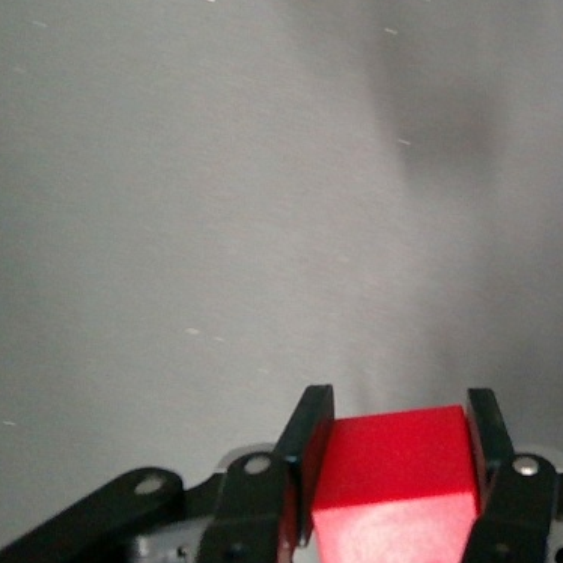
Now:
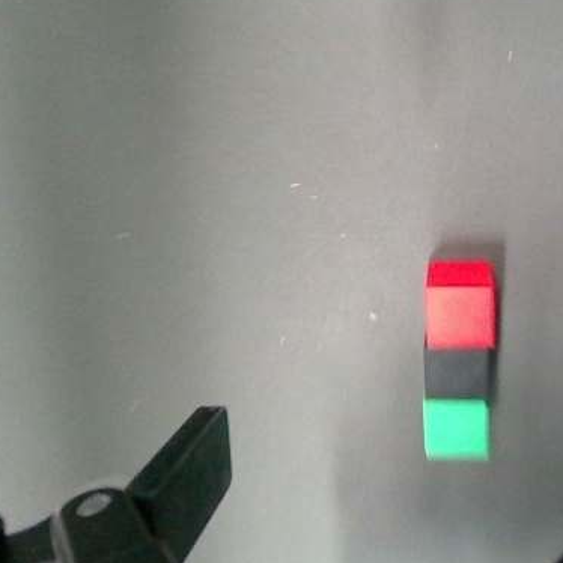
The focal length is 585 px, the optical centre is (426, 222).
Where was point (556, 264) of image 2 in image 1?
[506, 349]
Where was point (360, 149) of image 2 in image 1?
[251, 278]
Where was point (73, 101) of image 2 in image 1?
out of view
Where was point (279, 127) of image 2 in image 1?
[148, 273]
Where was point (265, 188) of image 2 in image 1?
[153, 341]
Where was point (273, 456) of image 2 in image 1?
out of view
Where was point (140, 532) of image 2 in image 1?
on the gripper
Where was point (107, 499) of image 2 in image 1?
on the gripper
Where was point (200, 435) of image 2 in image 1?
on the gripper
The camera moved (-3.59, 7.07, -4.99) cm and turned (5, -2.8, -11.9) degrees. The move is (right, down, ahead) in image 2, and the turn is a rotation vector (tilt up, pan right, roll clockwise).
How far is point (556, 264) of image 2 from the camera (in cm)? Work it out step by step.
Same point in image 1: (506, 349)
Lens distortion: small
With the camera's turn undone = (506, 349) rotated by (-5, 2.8, 11.9) degrees = (503, 422)
Shift in y = 422 − 264 = 158 px
Pixels from centre = 422 − 222 = 200 px
Depth = (focal length × move down − pixels from centre × move ahead) / shift = (585 × 7.07 − 200 × (-4.99)) / 158 = (4135.95 − (-998)) / 158 = 5133.95 / 158 = 32.5 cm
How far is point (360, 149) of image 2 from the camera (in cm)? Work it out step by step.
Same point in image 1: (251, 278)
Lens distortion: small
With the camera's turn undone = (251, 278) rotated by (-5, 2.8, 11.9) degrees = (267, 294)
Shift in y = 294 − 149 = 145 px
Pixels from centre = 294 − 222 = 72 px
Depth = (focal length × move down − pixels from centre × move ahead) / shift = (585 × 7.07 − 72 × (-4.99)) / 145 = (4135.95 − (-359.28)) / 145 = 4495.23 / 145 = 31.0 cm
